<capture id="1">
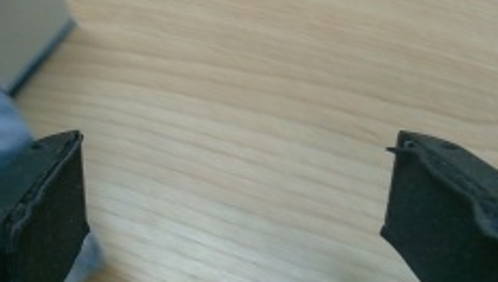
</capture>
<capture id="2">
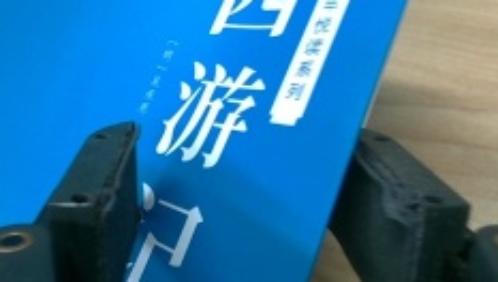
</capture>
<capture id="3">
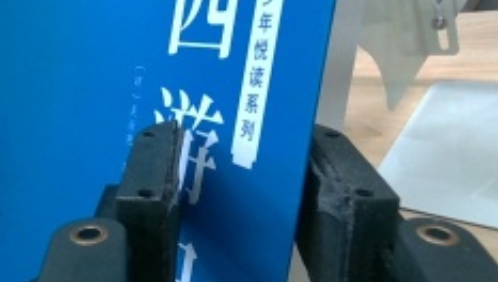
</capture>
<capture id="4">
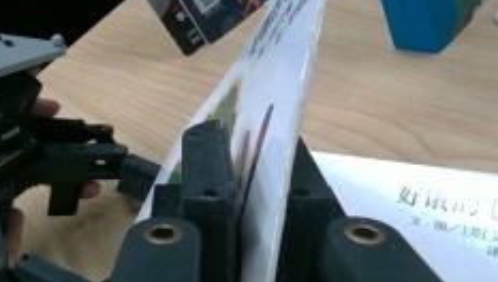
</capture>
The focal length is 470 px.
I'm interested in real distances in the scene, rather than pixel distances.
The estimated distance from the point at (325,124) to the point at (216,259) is 19 centimetres.
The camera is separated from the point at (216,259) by 8 centimetres.
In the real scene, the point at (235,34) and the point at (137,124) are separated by 11 centimetres, point to point.
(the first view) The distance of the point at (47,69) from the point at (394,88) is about 13 centimetres.
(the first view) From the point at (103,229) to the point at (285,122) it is 7 centimetres.
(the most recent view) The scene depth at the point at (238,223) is 9 centimetres.
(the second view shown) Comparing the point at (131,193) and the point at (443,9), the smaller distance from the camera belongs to the point at (131,193).
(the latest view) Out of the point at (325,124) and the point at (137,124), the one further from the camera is the point at (137,124).
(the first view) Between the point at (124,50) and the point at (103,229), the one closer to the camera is the point at (103,229).
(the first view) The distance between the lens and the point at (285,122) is 16 centimetres.
